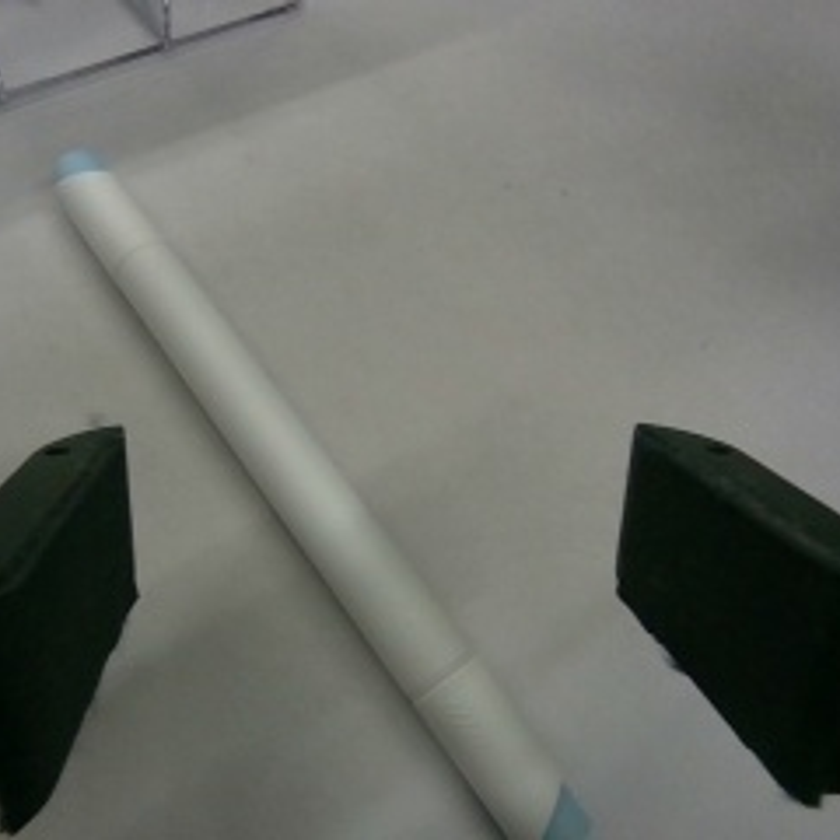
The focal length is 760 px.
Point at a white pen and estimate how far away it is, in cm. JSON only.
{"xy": [306, 491], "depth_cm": 12.6}
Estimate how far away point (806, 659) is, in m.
0.070
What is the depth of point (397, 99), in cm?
18.8
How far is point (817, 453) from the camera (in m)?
0.159
